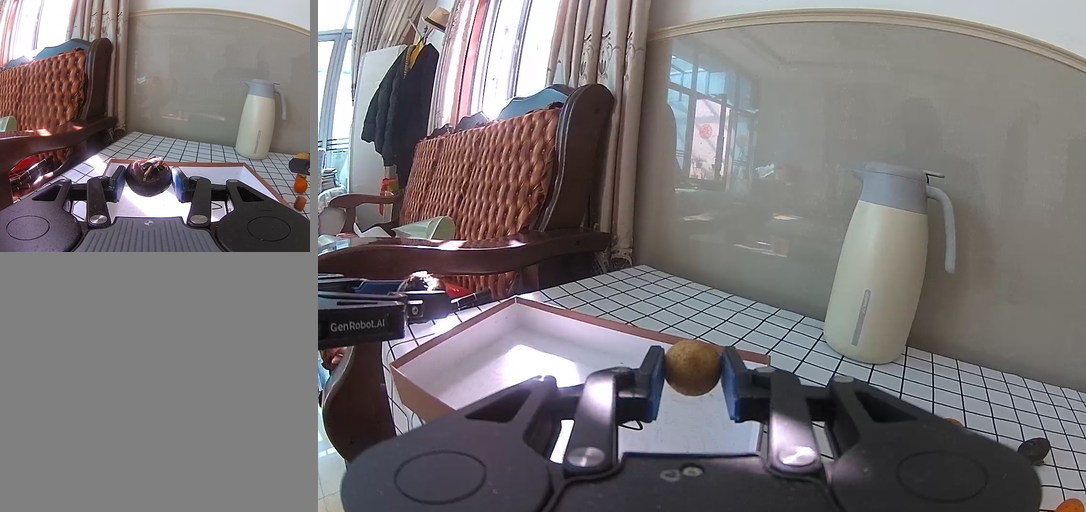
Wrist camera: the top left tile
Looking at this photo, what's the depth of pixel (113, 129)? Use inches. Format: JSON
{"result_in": 29.7}
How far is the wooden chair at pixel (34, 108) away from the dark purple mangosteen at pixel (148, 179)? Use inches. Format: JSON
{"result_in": 30.5}
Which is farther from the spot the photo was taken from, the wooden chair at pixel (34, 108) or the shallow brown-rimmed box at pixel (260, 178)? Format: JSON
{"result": "wooden chair"}
